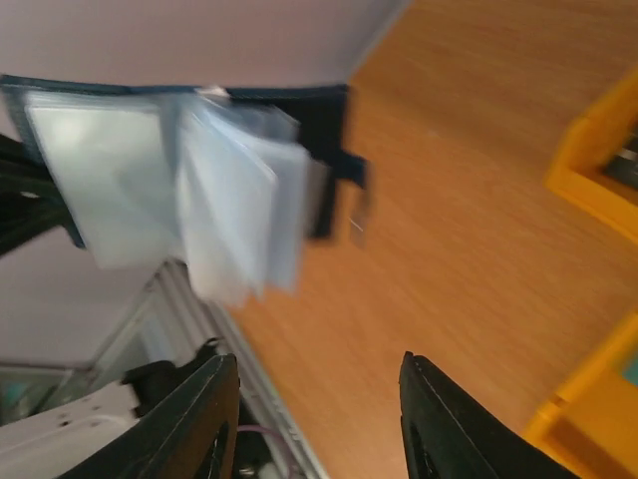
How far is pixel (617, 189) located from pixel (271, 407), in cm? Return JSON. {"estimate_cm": 46.6}
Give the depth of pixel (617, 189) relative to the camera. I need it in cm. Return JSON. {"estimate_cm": 37.8}
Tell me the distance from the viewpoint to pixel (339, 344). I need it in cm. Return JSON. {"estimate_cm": 49.1}
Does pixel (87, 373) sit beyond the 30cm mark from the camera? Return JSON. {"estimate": true}
